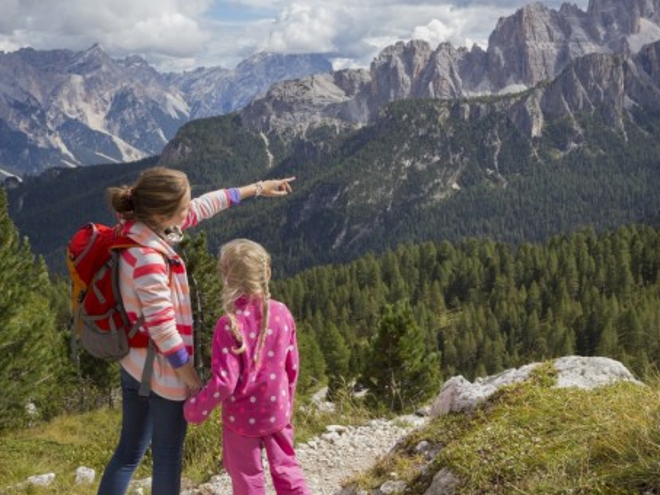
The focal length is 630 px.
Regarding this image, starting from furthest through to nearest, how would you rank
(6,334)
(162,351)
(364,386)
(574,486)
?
(364,386)
(6,334)
(162,351)
(574,486)

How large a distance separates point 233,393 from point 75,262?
1678mm

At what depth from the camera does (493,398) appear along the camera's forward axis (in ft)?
22.2

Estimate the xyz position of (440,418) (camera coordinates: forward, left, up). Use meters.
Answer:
(7.19, -1.27, -1.96)

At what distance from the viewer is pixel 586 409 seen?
552cm

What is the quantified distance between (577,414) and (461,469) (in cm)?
122

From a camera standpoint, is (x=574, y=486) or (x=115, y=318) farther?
(x=115, y=318)

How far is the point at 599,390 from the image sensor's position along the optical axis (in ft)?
20.5

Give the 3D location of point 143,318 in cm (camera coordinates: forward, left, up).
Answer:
(499, 145, -55)

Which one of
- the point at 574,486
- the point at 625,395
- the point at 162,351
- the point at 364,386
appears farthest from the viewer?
the point at 364,386

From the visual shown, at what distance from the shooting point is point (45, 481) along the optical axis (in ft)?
34.2

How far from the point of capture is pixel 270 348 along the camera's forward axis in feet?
18.0

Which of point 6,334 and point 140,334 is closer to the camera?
point 140,334

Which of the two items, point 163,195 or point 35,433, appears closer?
point 163,195

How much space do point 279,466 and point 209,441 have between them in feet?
19.6

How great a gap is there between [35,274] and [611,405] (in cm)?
1999

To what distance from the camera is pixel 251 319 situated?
541cm

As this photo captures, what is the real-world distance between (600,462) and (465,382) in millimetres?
3376

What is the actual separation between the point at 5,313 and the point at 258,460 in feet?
50.6

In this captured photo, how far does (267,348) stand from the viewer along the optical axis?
5.48 m

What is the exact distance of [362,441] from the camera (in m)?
10.9

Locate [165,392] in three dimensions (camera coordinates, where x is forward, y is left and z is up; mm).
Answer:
(5180, 1334, -1180)

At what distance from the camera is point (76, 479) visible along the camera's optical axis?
1032cm
